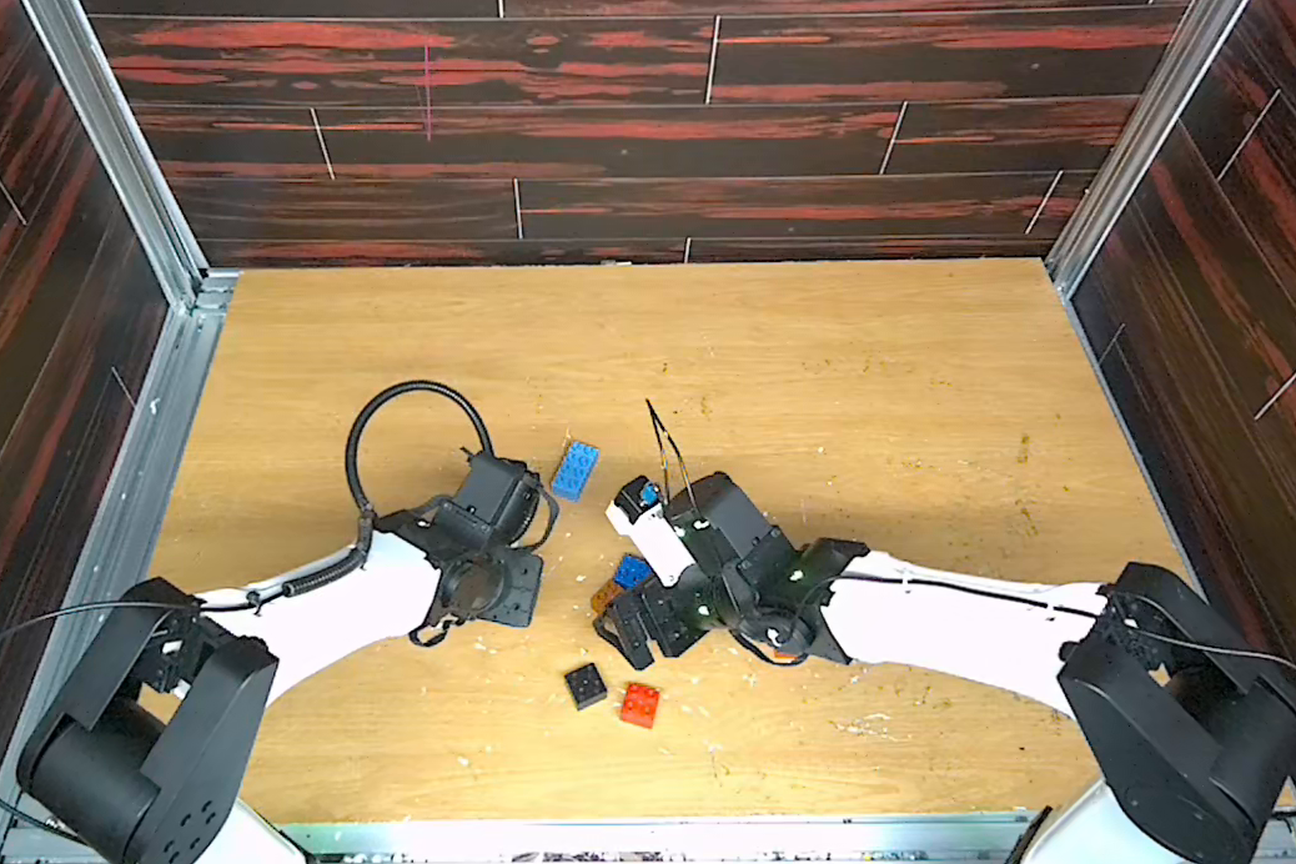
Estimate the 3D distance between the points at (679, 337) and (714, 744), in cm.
50.8
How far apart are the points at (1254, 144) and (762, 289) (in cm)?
53.8
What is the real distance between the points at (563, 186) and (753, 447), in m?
0.395
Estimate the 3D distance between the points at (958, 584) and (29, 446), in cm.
87.3
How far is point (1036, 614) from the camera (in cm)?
51.2
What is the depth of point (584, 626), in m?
0.924
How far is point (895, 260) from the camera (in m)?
1.258
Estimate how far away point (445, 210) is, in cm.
118.1
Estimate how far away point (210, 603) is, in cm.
50.1
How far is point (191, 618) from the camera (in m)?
0.492
